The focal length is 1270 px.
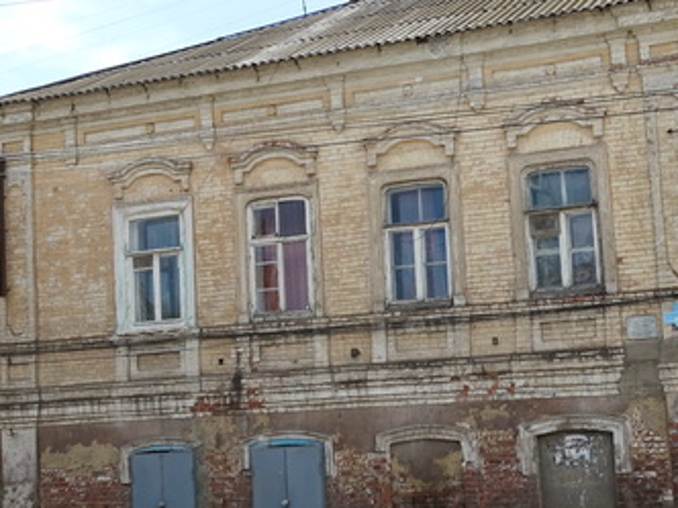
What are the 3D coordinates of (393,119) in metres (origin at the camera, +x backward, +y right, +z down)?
(-16.00, 0.68, -1.70)

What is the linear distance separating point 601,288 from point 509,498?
8.90 feet

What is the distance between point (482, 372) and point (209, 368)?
3.66m

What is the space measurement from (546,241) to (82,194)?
6.43 metres

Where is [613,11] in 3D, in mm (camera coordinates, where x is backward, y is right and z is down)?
(-14866, 3213, -2844)

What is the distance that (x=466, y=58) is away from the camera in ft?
51.5

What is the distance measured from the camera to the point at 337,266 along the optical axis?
16.1 m

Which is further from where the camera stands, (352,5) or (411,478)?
(352,5)

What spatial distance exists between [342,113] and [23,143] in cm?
482

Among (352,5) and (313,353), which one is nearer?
(313,353)

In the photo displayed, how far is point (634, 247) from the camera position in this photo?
1488cm

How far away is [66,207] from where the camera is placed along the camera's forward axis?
17.5m

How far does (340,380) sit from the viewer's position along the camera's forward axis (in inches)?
624

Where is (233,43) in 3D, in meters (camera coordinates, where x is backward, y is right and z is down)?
(-19.46, -1.62, -3.24)

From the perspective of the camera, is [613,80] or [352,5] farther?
[352,5]

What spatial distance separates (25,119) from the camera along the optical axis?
17843mm

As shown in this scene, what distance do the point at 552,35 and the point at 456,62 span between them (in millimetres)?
1252

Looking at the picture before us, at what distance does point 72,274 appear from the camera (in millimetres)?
17332

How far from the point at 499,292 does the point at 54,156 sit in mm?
6597

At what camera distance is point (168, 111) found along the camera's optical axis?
56.5ft

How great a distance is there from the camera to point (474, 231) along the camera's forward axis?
50.9ft
